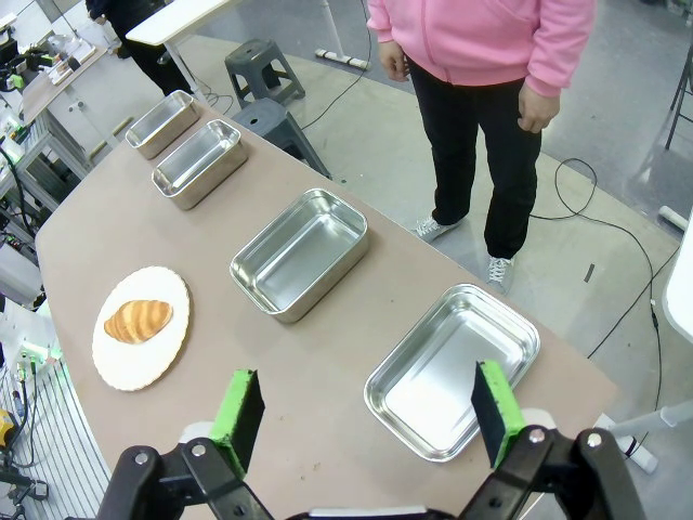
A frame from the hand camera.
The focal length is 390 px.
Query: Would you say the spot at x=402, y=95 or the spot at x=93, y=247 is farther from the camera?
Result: the spot at x=402, y=95
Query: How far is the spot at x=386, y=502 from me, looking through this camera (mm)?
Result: about 387 millimeters
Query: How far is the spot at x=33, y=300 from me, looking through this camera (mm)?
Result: about 1978 millimeters
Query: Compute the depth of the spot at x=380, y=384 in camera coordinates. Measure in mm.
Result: about 425 millimeters
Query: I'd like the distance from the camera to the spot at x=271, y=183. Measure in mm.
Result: about 674 millimeters
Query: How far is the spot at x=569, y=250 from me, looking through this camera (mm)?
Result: about 1382 millimeters
